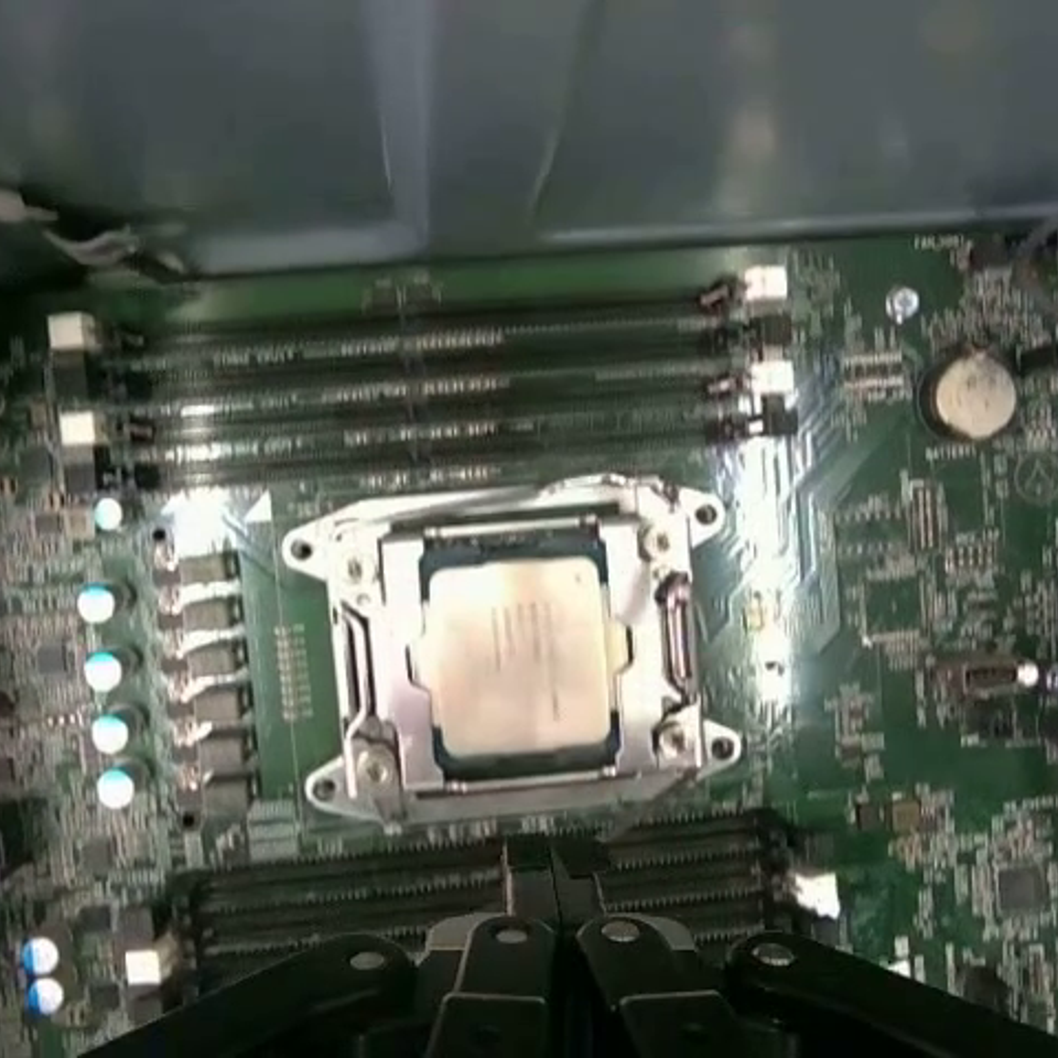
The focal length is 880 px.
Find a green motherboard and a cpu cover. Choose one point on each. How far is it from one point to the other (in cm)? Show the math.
Green motherboard: pixel (895, 728), depth: about 21.3 cm
Cpu cover: pixel (373, 662), depth: about 19.8 cm
Gap across the image: about 12.7 cm
Depth gap = 21.3 - 19.8 = 1.5 cm
Total distance = sqrt(gap across the image^2 + depth gap^2) = sqrt(12.7^2 + 1.5^2) = 12.8 cm
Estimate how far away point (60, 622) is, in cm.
19.7
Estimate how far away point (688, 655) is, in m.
0.203
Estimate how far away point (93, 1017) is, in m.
0.201
